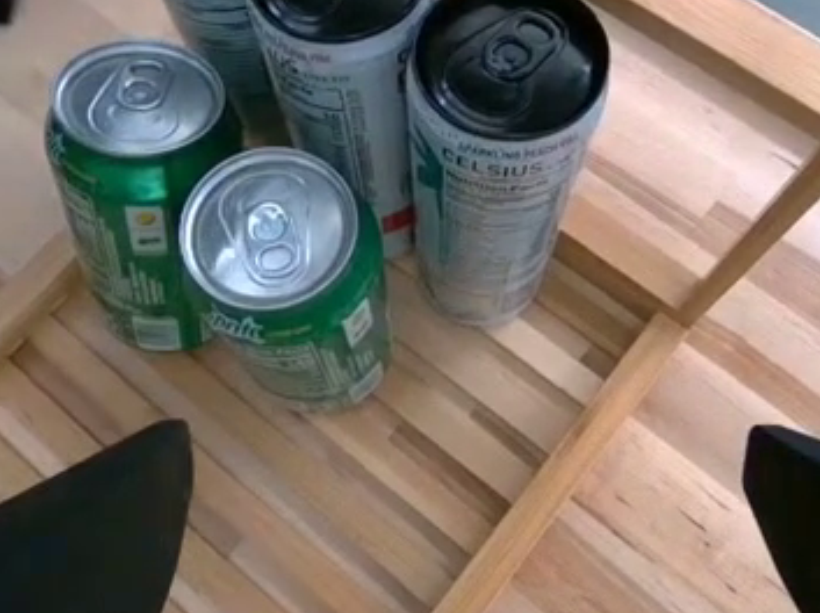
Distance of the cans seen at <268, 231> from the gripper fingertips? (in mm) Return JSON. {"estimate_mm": 135}
